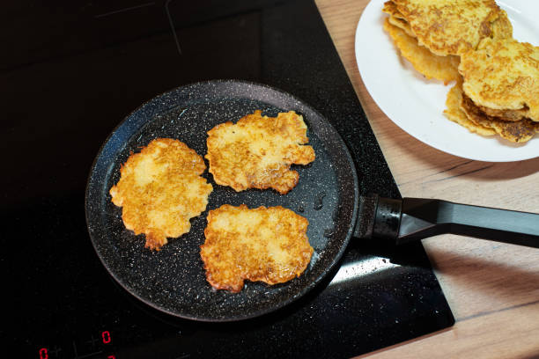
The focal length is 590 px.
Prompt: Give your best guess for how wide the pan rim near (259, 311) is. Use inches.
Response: Probably around 9.3 inches.

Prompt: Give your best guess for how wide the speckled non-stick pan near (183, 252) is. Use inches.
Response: Probably around 10.2 inches.

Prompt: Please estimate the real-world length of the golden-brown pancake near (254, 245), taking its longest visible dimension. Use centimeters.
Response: Roughly 9.9 centimeters at its longest.

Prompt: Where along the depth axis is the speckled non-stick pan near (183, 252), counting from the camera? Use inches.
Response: Roughly 21.7 inches from the viewpoint.

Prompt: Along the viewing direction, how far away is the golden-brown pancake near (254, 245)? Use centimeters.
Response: 54.1 centimeters or so.

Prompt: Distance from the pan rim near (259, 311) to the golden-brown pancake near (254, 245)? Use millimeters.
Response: 61 millimeters or so.

